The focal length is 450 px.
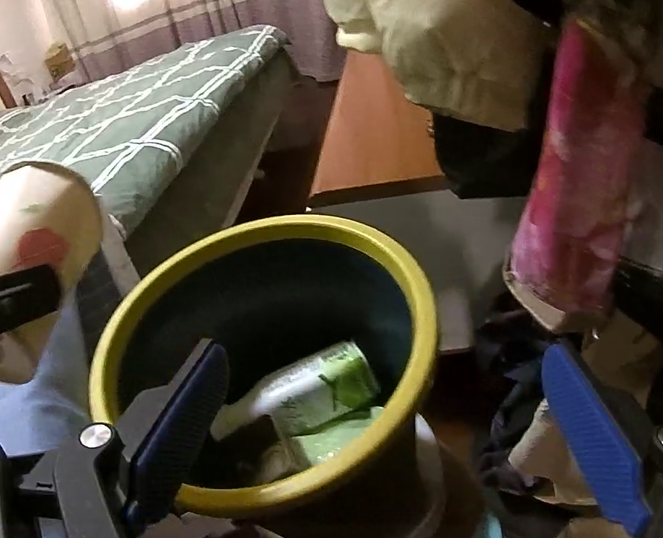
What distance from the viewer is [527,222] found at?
221 mm

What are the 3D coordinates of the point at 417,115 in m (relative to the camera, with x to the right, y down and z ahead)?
(0.151, -0.275, 0.750)

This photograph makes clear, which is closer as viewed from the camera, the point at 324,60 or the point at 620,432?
the point at 620,432

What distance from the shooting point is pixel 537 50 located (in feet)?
0.669

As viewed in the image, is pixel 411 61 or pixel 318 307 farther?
pixel 318 307

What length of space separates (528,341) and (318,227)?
0.482 m

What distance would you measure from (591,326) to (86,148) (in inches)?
51.73

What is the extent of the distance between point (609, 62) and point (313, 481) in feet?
0.705

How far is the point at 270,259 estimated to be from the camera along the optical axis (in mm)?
366

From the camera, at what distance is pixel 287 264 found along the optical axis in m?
0.367

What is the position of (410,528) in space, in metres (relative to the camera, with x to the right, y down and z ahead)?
(0.070, 0.263, 0.386)

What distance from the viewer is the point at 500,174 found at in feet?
1.224

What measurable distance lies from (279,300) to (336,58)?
8.635ft

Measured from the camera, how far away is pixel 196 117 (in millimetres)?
1124

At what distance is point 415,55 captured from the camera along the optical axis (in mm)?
229

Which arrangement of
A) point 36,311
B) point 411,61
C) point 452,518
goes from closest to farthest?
point 36,311
point 411,61
point 452,518

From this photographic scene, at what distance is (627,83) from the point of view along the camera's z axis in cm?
13.0

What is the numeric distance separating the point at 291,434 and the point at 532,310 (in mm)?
218

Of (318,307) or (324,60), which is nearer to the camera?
(318,307)

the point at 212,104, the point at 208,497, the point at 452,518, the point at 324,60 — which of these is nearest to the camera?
the point at 208,497

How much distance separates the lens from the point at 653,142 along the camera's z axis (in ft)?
0.477

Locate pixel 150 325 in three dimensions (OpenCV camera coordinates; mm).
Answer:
(-143, 46, 328)

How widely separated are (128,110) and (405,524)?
1.430 m
